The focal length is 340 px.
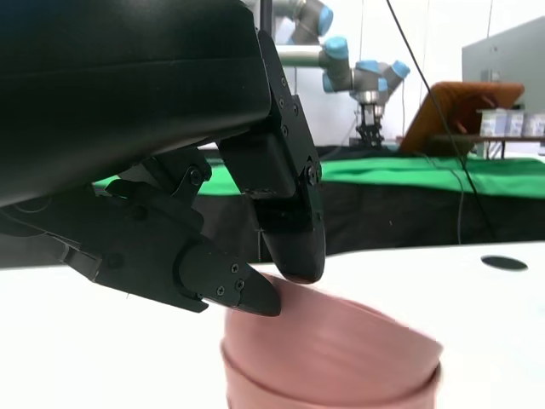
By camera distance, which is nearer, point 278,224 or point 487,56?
point 278,224

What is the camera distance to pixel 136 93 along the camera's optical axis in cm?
6.0

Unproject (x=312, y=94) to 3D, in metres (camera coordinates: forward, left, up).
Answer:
(1.946, -0.201, 0.638)

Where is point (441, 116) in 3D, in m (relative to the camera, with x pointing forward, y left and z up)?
(0.885, -0.433, 0.233)

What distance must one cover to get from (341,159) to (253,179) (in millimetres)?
912

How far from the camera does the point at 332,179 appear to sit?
2.537ft

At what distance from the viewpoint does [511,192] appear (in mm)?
772

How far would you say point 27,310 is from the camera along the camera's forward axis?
0.375 meters

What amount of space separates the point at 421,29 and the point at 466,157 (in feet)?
4.276

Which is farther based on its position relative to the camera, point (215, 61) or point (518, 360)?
point (518, 360)

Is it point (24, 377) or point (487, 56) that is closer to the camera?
point (24, 377)

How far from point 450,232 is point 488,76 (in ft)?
2.908

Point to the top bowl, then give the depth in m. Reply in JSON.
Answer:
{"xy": [341, 340], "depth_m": 0.130}

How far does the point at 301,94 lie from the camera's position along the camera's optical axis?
1943 mm

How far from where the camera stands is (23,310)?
375 mm

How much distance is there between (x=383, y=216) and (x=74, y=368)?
0.656 metres

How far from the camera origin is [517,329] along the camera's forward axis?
0.335 m

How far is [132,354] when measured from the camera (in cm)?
30.7
